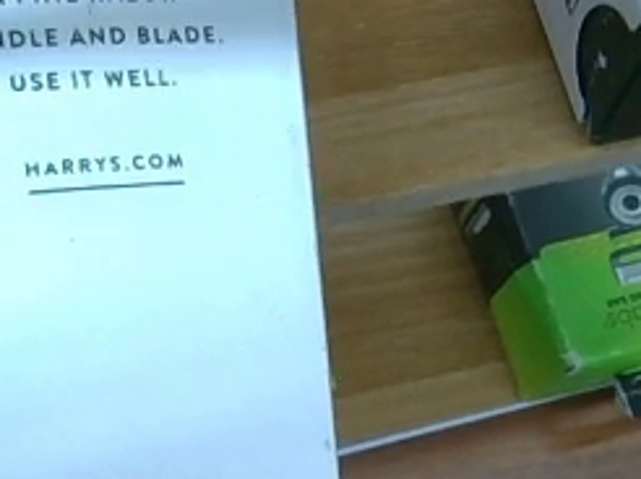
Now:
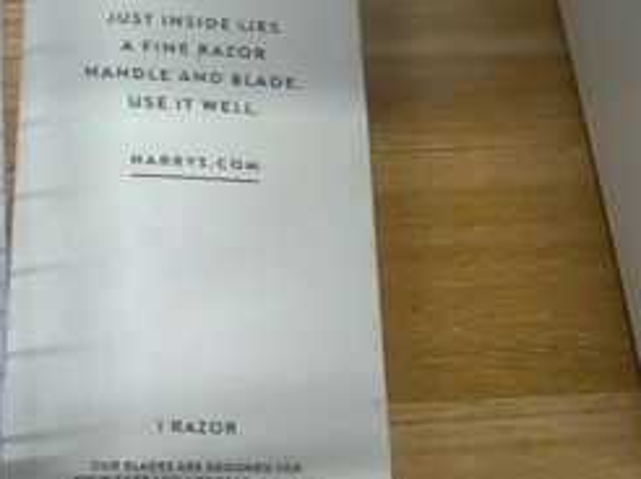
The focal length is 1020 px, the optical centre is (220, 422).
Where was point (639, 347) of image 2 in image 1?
[540, 11]
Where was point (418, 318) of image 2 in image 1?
[321, 22]
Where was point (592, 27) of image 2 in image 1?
out of view
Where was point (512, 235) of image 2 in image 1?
out of view
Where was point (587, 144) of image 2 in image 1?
out of view
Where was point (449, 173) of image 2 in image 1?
out of view
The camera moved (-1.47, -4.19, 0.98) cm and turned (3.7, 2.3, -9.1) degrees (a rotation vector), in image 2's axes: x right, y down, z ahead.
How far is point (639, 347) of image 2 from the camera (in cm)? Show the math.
Match in image 1: (540, 11)
Lens distortion: small
With the camera's turn undone = (540, 11) rotated by (-3.7, -2.3, 9.1) degrees = (543, 140)
Disparity in y = 140 - 347 = -207 px
Pixels from centre = 140 - 422 = -282 px
Depth = (focal length · move down - pixels from centre · move ahead) / disparity = (1020 · (-4.19) - (-282) · 0.98) / (-207) = (-4273.8 - (-276.36)) / (-207) = -3997.44 / (-207) = 19.3 cm
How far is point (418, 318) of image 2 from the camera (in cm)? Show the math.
Match in image 1: (321, 22)
Lens distortion: small
With the camera's turn undone = (321, 22) rotated by (-3.7, -2.3, 9.1) degrees = (333, 115)
Disparity in y = 115 - 318 = -203 px
Pixels from centre = 115 - 422 = -307 px
Depth = (focal length · move down - pixels from centre · move ahead) / disparity = (1020 · (-4.19) - (-307) · 0.98) / (-203) = (-4273.8 - (-300.86)) / (-203) = -3972.94 / (-203) = 19.6 cm
